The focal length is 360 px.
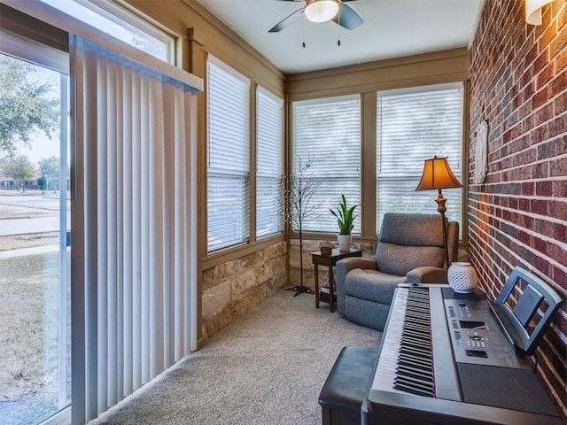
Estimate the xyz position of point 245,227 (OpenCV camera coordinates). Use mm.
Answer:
(-406, 167, 3832)

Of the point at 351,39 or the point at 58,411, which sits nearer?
the point at 58,411

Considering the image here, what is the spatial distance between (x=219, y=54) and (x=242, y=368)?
2.71 meters

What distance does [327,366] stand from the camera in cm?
267

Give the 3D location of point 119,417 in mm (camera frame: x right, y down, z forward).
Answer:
(-949, 1185, 2053)

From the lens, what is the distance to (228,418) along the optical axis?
6.74 feet

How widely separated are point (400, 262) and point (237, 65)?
2614mm

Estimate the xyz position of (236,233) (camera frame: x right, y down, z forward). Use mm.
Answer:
(-486, 214, 3646)

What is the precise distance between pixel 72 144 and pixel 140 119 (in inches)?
18.9

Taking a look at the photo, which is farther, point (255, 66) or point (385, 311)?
point (255, 66)

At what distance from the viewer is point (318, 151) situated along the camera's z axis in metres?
4.63

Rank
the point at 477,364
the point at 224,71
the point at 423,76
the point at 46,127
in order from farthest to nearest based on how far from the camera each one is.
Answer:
the point at 423,76, the point at 224,71, the point at 46,127, the point at 477,364

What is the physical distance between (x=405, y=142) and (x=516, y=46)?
2390 mm

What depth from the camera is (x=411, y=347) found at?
4.07 ft

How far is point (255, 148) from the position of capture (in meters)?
3.96

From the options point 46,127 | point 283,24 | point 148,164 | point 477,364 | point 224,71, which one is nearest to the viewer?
point 477,364

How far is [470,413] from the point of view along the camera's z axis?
2.87 feet

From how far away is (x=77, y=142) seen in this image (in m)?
1.88

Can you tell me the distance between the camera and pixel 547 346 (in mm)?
1353

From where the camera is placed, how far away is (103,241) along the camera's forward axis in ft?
6.63

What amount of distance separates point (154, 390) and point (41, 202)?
1369mm

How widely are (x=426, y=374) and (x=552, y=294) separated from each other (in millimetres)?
550
